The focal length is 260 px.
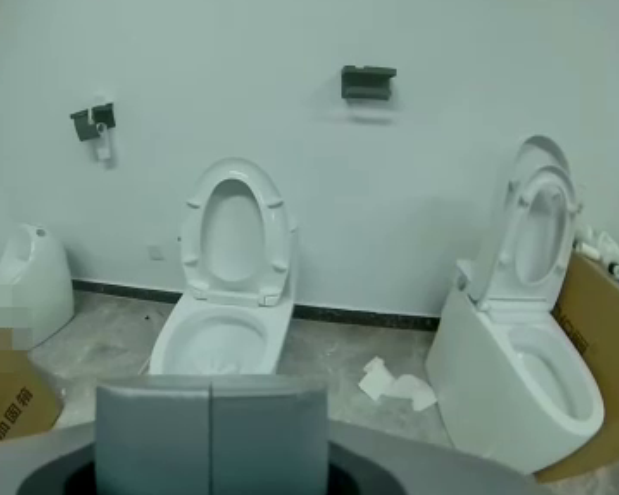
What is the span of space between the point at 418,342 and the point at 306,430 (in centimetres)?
134.9

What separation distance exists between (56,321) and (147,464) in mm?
1541

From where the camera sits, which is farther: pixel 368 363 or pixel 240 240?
pixel 368 363

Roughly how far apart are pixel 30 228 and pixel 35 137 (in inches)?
19.96

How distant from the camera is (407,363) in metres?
1.120

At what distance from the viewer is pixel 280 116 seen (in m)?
0.915

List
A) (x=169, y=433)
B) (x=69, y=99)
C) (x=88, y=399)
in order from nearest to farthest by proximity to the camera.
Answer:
(x=169, y=433) → (x=88, y=399) → (x=69, y=99)

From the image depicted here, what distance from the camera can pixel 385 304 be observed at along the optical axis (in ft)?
4.161

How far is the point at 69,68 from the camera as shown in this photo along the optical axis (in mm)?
715

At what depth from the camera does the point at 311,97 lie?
890 millimetres

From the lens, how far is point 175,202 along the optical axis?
3.409 ft

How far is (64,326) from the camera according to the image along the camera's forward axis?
0.951 m

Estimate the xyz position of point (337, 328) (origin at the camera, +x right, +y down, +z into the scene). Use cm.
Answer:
(14.6, 39.2, 127.9)

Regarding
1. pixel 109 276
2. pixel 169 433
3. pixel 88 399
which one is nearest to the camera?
pixel 169 433

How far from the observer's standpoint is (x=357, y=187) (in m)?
1.033

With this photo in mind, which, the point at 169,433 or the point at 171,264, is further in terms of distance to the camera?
the point at 171,264

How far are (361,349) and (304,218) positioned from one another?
63.7 centimetres

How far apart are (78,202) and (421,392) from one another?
182.6 centimetres

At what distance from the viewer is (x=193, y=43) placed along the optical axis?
0.772 m

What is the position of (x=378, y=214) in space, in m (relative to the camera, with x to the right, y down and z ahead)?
(0.275, -0.130, 1.081)

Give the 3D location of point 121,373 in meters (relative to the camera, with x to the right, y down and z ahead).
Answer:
(-0.764, 0.538, 0.818)

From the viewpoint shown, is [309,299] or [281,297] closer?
[281,297]

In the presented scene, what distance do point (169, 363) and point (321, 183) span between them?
2.700ft
